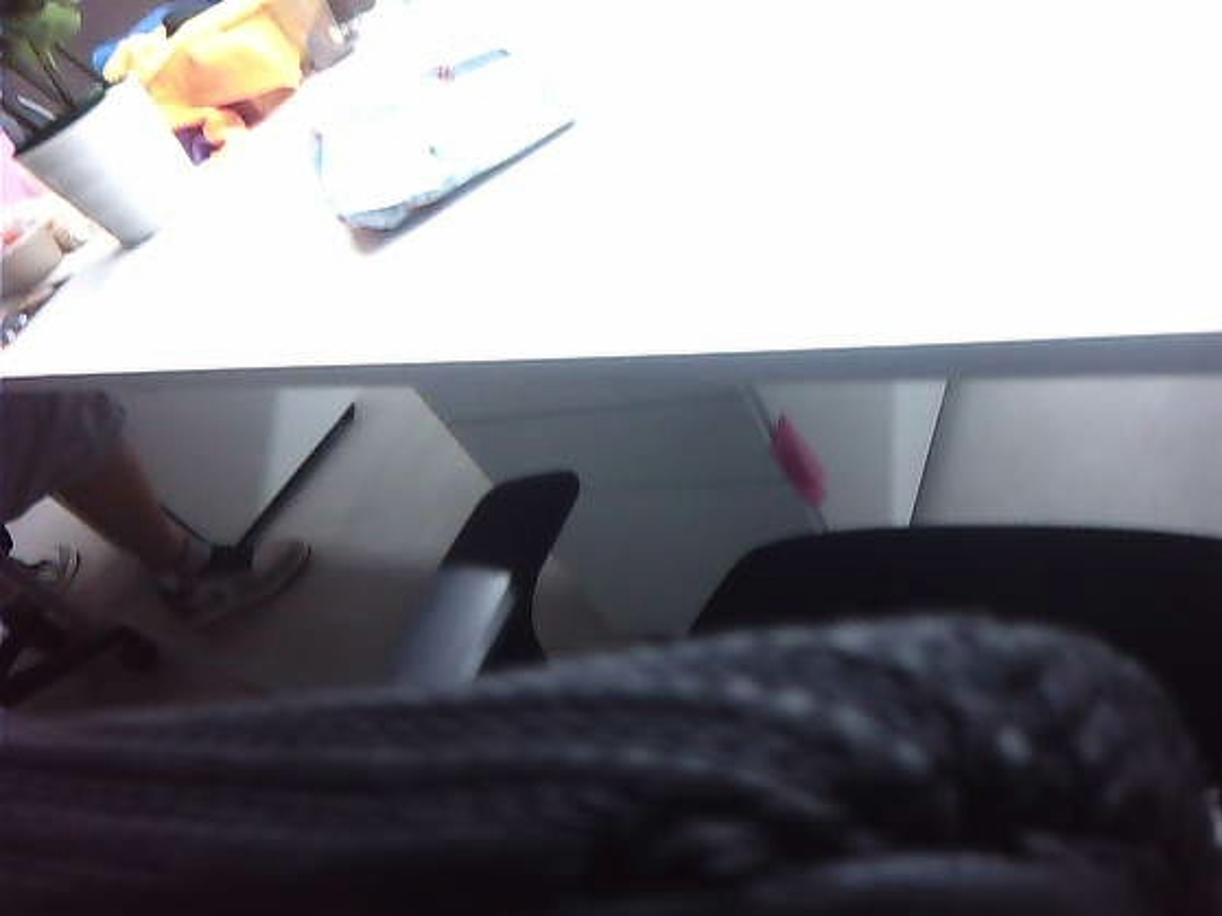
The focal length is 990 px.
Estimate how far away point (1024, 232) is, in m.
0.463
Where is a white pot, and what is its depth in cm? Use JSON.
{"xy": [114, 162], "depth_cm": 113.8}
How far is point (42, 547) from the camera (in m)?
3.040
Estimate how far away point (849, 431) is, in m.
1.278
